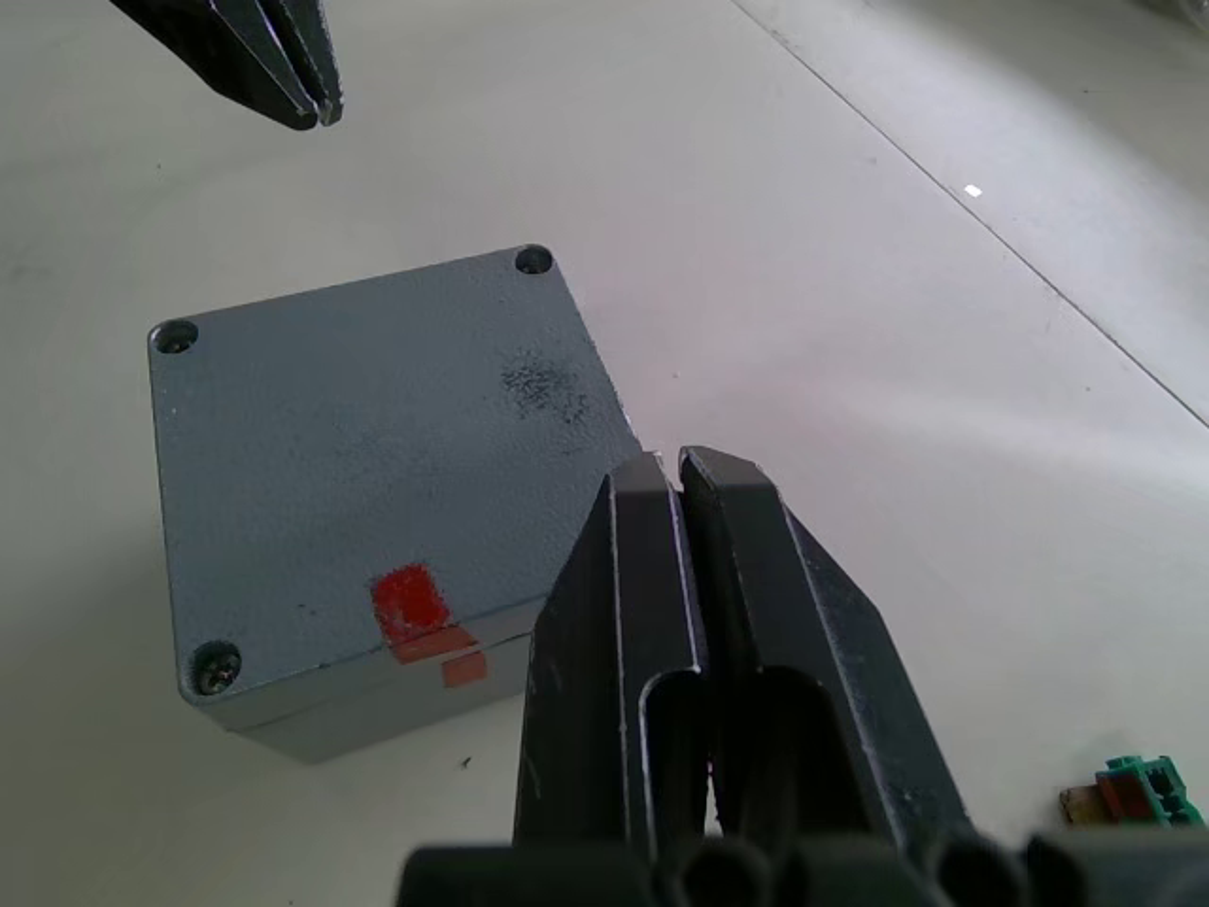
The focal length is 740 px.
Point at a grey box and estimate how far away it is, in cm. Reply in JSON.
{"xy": [388, 448], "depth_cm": 12.4}
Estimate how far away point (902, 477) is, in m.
0.187
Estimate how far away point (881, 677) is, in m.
0.063
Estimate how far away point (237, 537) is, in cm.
11.5
